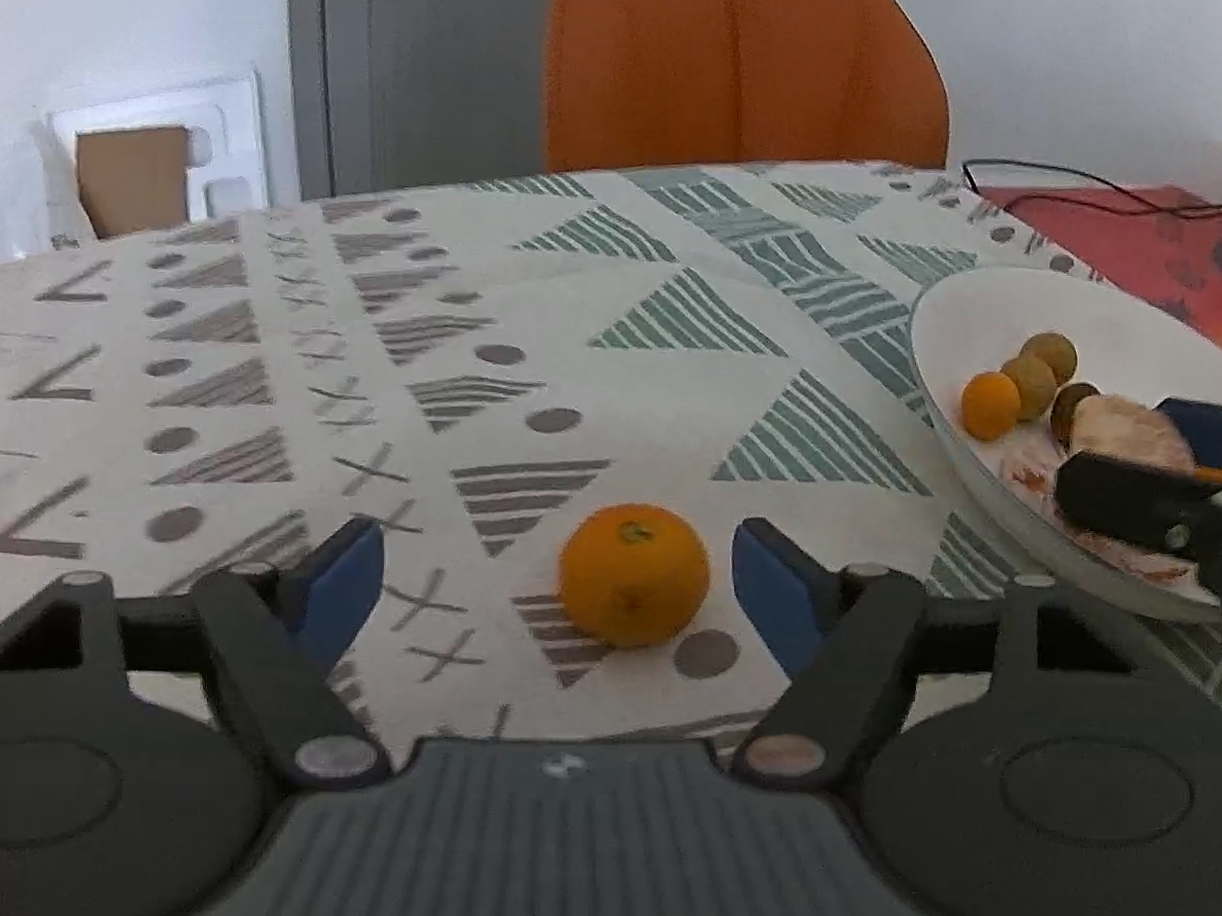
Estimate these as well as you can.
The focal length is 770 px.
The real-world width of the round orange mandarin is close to four centimetres.
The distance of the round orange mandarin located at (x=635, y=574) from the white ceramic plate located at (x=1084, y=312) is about twenty-six centimetres.
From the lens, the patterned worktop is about twenty-seven centimetres away.
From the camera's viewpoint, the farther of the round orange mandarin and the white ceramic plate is the white ceramic plate.
